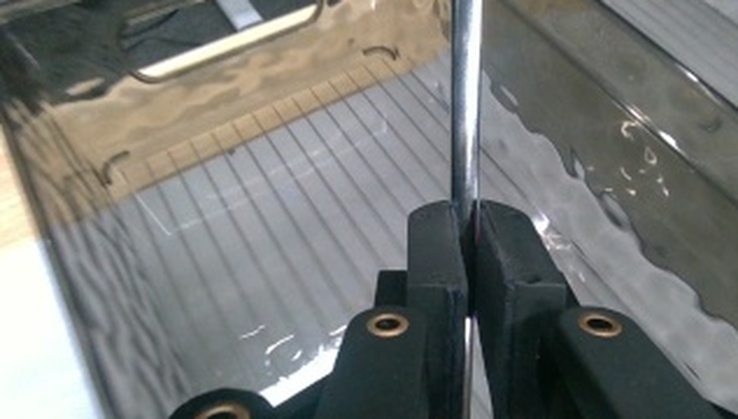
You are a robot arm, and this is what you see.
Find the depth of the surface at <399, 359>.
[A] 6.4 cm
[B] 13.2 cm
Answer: [A]
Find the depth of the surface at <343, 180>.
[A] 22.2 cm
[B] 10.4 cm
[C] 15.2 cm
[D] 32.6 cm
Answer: [A]
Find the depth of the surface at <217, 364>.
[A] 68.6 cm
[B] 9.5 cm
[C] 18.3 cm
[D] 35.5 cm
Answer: [C]
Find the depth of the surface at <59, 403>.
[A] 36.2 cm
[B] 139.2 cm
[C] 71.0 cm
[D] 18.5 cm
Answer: [D]
